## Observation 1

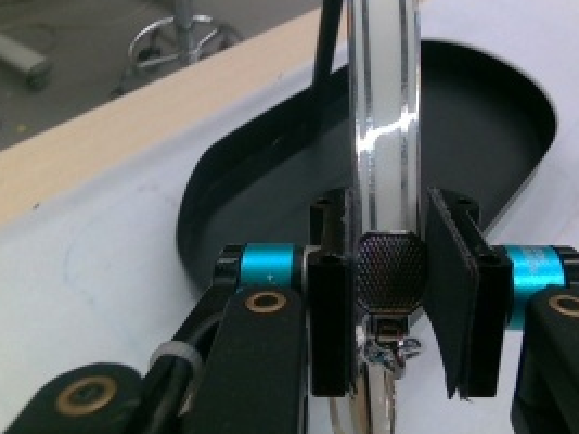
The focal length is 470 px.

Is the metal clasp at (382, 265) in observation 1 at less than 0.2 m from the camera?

yes

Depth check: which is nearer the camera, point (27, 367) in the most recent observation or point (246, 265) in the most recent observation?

Point (27, 367) in the most recent observation and point (246, 265) in the most recent observation differ in depth, and the closer of them is point (246, 265) in the most recent observation.

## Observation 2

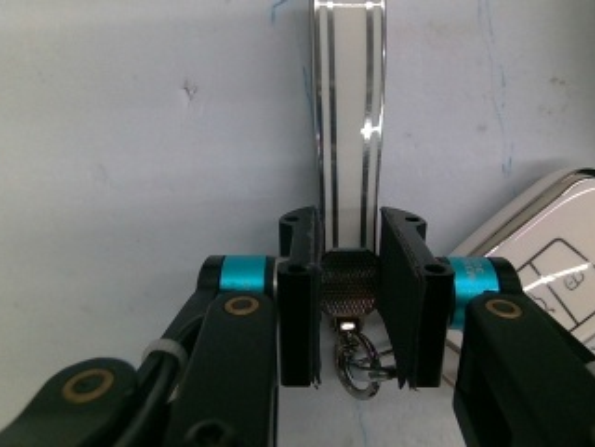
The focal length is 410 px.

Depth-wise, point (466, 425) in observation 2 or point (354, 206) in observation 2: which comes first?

Weighing point (466, 425) in observation 2 against point (354, 206) in observation 2 for camera distance, the nearer is point (466, 425) in observation 2.

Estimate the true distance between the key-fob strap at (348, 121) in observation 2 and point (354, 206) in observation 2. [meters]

The key-fob strap at (348, 121) in observation 2 and point (354, 206) in observation 2 sit about 0.019 m from each other.

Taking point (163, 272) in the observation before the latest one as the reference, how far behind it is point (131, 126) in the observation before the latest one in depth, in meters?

The distance from the camera to point (131, 126) in the observation before the latest one exceeds that to point (163, 272) in the observation before the latest one by 0.103 m.

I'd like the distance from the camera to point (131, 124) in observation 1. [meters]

In camera coordinates, point (131, 124) in observation 1 has a depth of 0.374 m.

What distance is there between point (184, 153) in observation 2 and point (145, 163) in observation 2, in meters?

Point (184, 153) in observation 2 and point (145, 163) in observation 2 are 0.011 m apart.

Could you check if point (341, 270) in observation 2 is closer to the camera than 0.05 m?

no

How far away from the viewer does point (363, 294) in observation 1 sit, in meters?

In camera coordinates, point (363, 294) in observation 1 has a depth of 0.093 m.

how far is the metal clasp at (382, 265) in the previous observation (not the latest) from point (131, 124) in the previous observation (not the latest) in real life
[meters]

From point (131, 124) in the previous observation (not the latest) to the metal clasp at (382, 265) in the previous observation (not the latest) it is 0.325 m.

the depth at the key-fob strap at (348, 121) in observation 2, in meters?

From the lens, the key-fob strap at (348, 121) in observation 2 is about 0.090 m away.

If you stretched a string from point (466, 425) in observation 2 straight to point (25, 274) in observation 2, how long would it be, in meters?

Straight-line distance, point (466, 425) in observation 2 to point (25, 274) in observation 2: 0.115 m.

